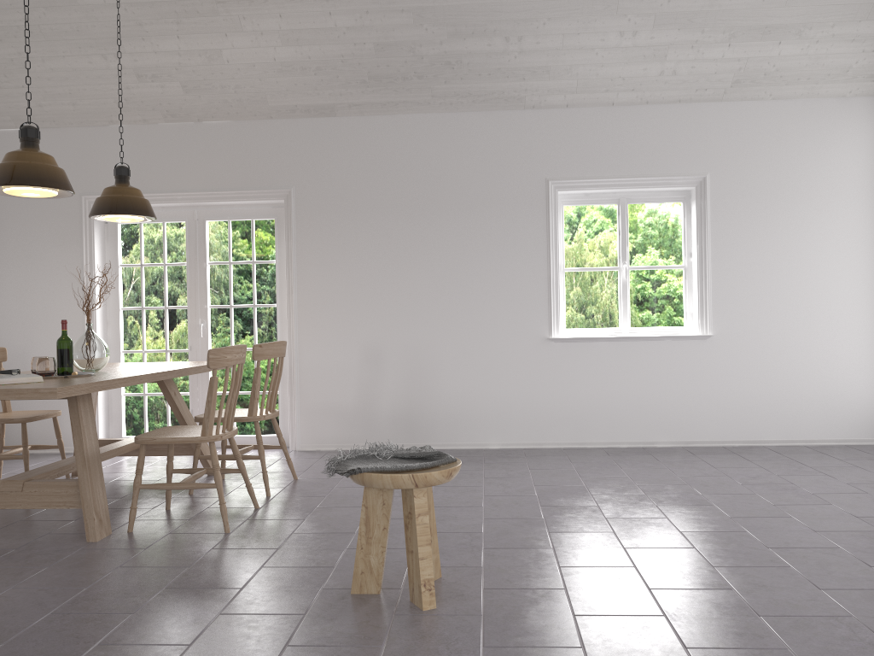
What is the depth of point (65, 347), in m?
4.07
